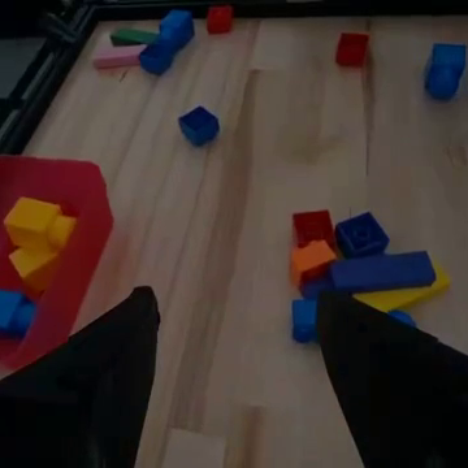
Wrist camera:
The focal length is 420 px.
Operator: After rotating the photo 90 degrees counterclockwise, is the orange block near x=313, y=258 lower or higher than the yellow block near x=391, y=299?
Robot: Lower.
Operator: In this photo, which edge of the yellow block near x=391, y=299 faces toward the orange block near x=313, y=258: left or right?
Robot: Left.
